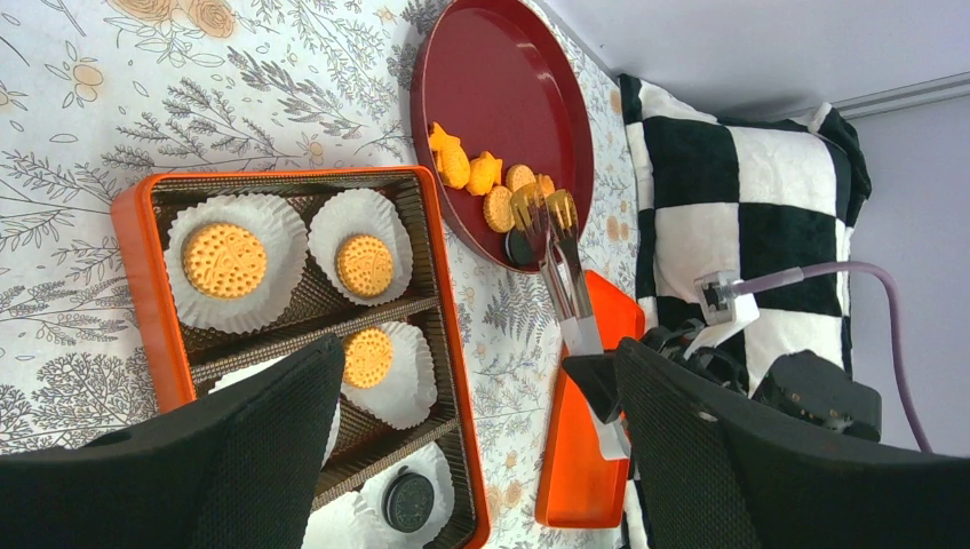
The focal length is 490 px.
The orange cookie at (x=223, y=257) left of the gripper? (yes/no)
Yes
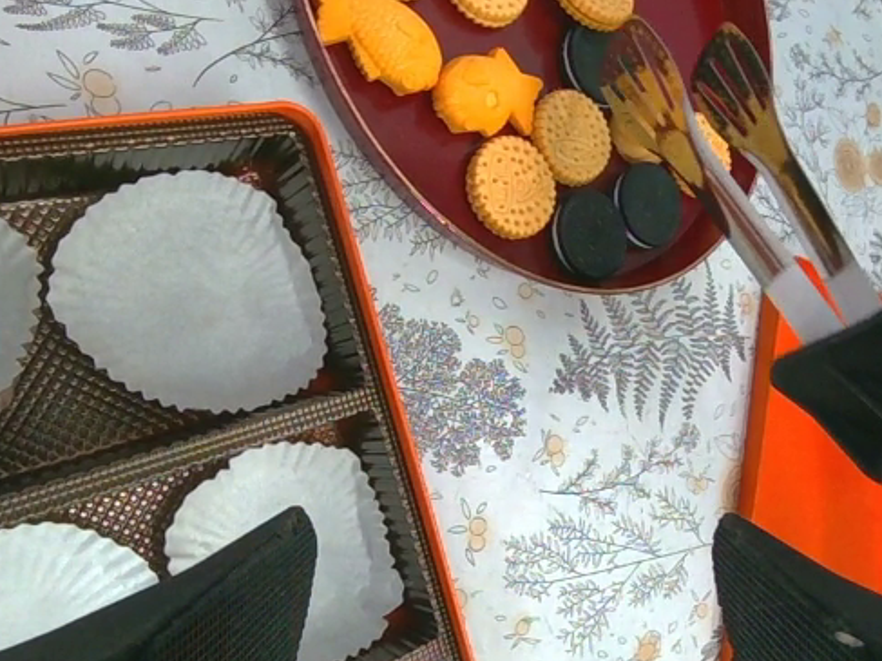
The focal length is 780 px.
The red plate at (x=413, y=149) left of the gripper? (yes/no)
Yes
